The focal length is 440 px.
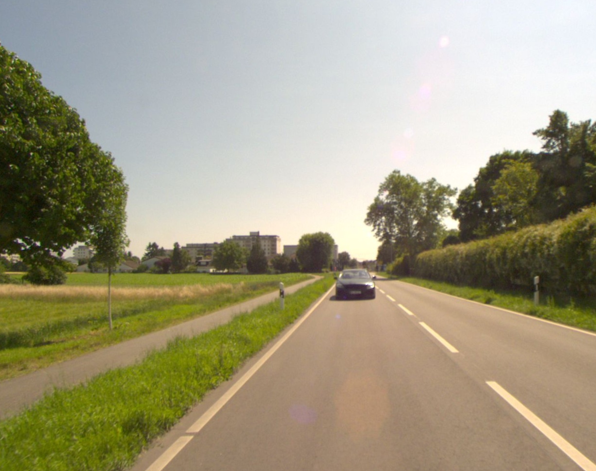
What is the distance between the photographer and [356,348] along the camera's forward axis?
8715 mm

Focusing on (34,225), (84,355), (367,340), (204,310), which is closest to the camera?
(367,340)

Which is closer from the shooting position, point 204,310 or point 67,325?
point 67,325

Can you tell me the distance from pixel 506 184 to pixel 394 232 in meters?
31.6

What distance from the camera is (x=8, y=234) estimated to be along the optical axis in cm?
1331

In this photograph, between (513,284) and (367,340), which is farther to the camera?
(513,284)

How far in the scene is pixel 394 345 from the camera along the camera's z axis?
28.8 feet

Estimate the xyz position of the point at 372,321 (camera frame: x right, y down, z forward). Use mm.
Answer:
(2309, 2573, 12741)

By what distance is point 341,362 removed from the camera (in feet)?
24.7

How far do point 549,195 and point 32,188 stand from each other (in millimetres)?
23614

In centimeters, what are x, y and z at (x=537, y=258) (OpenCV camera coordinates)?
(980, 92, 1674)

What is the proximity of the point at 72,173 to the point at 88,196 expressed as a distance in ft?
3.81

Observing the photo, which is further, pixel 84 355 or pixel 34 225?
pixel 84 355

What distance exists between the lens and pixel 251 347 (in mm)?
8570

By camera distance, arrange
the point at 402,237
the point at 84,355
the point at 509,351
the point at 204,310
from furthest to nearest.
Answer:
1. the point at 402,237
2. the point at 204,310
3. the point at 84,355
4. the point at 509,351

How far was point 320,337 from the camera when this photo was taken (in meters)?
10.3

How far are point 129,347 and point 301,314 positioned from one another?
209 inches

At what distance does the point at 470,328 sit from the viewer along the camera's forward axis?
10663 mm

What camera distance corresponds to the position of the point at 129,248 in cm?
1914

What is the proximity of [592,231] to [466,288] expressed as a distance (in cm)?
1085

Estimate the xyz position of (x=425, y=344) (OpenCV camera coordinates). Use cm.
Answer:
(270, 226, 872)

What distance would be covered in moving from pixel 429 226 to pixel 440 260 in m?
20.4

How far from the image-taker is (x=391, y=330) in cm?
1094
